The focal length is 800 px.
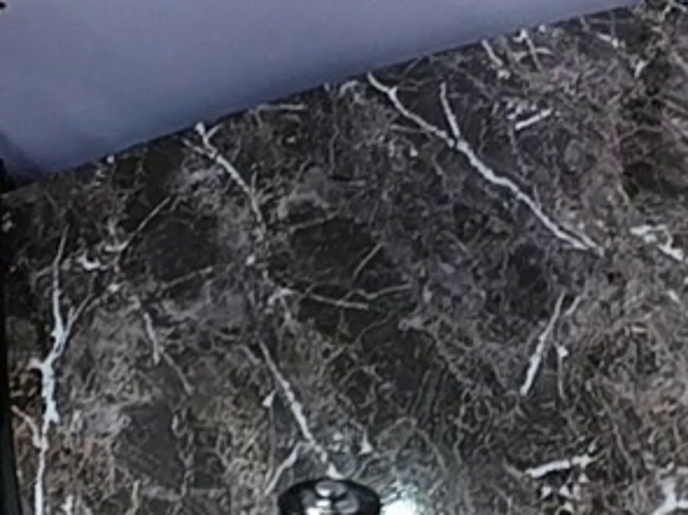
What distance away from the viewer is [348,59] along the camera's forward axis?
2.500 feet

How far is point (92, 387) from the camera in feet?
1.69

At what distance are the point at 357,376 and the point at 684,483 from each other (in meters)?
0.21

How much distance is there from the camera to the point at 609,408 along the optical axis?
1.507ft

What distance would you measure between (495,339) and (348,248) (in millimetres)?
131

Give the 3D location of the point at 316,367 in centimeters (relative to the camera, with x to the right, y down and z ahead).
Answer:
(-1.8, 7.0, 50.7)

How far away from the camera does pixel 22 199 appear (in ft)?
2.19

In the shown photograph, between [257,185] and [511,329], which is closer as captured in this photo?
[511,329]

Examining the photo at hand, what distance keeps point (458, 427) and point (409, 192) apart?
21.0cm

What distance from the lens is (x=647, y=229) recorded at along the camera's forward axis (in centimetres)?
55.5

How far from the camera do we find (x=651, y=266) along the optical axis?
53.0cm

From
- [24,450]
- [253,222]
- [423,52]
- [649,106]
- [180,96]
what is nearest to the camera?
[24,450]

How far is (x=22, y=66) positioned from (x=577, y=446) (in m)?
0.54

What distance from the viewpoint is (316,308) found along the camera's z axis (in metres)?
0.54

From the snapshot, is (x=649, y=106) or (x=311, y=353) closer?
(x=311, y=353)

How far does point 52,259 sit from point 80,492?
0.712ft

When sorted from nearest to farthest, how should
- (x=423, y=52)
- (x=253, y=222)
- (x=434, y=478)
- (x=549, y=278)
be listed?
(x=434, y=478) → (x=549, y=278) → (x=253, y=222) → (x=423, y=52)

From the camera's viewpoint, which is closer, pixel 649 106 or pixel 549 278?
pixel 549 278

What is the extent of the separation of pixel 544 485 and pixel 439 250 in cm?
19.3

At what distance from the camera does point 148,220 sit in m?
0.62

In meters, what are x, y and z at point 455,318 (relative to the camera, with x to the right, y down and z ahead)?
(0.074, 0.039, 0.521)

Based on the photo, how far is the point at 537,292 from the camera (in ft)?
1.73

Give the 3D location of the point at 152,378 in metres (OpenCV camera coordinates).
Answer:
(-0.127, 0.080, 0.515)
